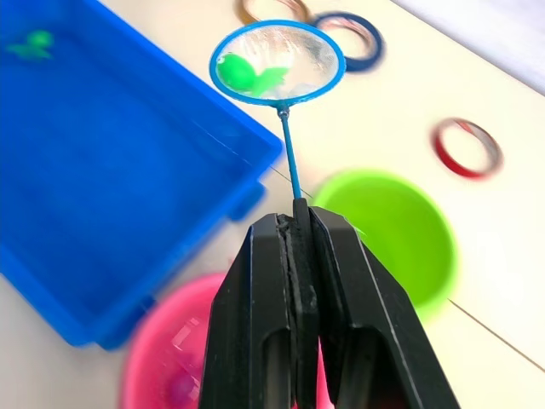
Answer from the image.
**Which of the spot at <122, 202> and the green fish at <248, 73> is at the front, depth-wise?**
The green fish at <248, 73>

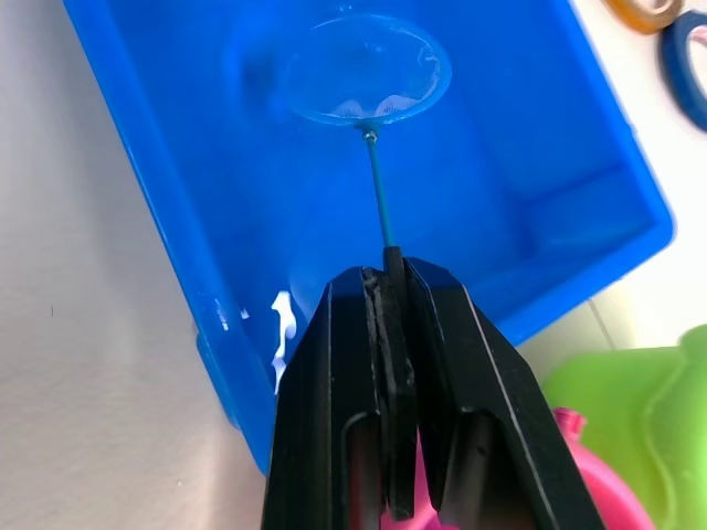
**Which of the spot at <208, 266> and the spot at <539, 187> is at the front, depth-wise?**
The spot at <208, 266>

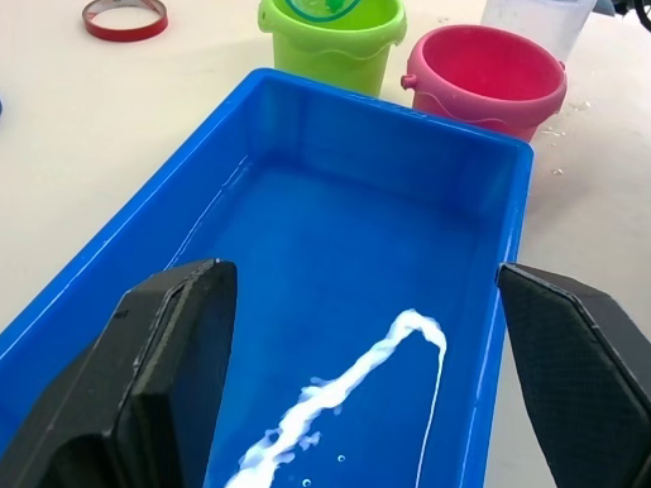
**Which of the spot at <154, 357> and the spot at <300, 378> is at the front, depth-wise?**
The spot at <154, 357>

